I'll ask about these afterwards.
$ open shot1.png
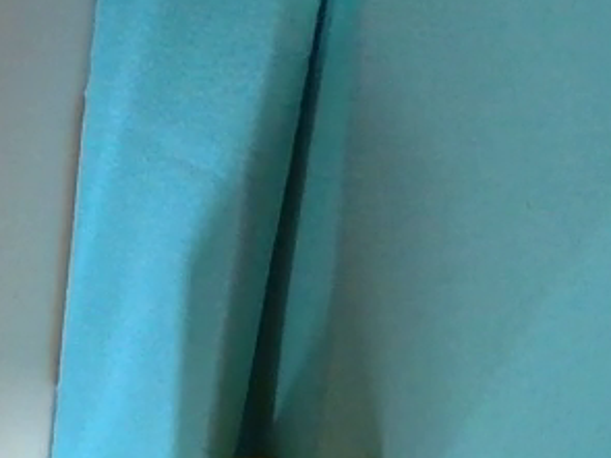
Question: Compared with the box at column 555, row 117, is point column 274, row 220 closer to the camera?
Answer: Yes

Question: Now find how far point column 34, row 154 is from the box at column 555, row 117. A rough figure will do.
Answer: 76 millimeters

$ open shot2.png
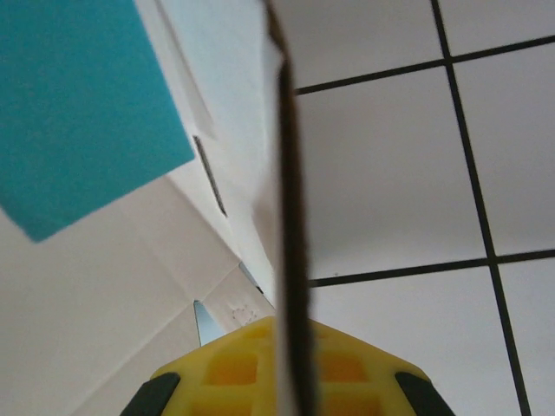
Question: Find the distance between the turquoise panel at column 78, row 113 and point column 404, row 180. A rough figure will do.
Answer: 188 millimeters

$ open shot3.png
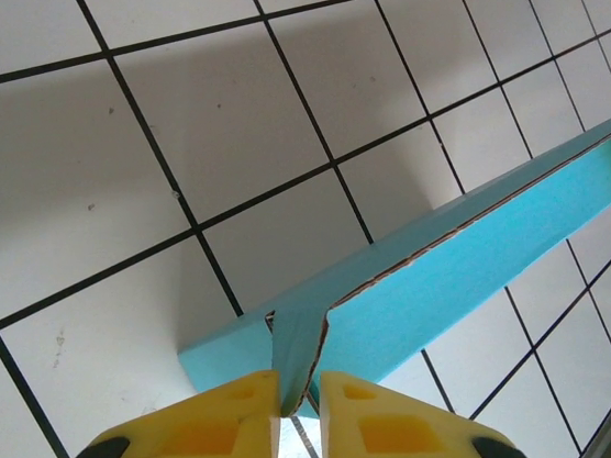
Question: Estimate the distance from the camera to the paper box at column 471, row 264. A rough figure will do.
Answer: 136 millimeters

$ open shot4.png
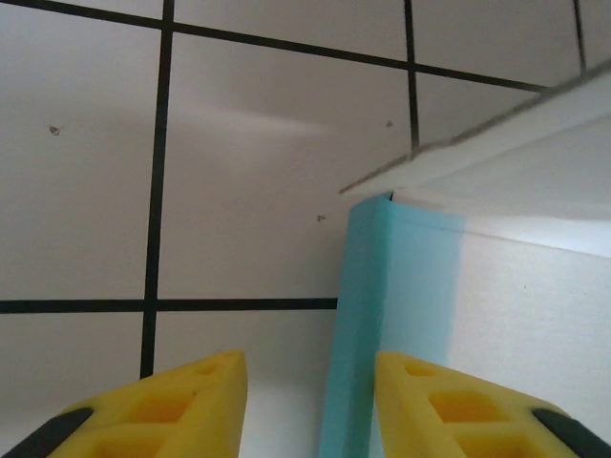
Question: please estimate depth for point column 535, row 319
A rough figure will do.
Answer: 159 millimeters

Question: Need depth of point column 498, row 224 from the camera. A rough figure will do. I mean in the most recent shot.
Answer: 154 millimeters

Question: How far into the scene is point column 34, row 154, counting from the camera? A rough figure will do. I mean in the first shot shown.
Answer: 89 millimeters

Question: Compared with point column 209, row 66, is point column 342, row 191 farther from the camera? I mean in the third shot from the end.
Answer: No

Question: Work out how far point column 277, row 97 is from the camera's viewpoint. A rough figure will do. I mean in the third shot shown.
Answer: 265 millimeters

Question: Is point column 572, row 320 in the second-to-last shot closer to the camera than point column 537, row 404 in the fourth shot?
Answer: No

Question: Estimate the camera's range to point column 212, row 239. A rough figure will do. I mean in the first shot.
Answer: 87 millimeters

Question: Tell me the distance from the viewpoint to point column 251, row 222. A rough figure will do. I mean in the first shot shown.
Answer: 86 millimeters

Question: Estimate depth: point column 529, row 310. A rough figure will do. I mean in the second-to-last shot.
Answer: 351 millimeters

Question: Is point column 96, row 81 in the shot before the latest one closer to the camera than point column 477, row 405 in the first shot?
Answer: No

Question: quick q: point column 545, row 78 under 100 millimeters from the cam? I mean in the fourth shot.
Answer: No

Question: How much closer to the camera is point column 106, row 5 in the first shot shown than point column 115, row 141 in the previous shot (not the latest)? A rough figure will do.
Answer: 127 millimeters

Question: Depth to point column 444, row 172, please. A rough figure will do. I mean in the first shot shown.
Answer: 105 millimeters

